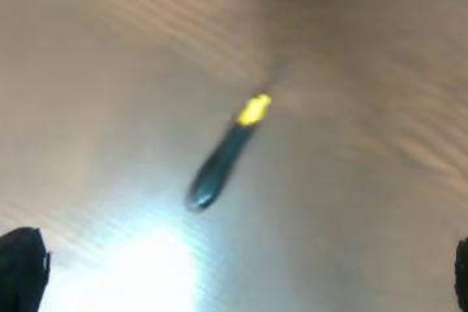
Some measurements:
The screwdriver at 214,174: how far in front of the fingers, along the direction the hand points, in mm? Reply in plain English.
197 millimeters.
In which lateral direction, left or right, does the screwdriver at 214,174 sit relative to the gripper? Reply in plain English.
Left, that's it.
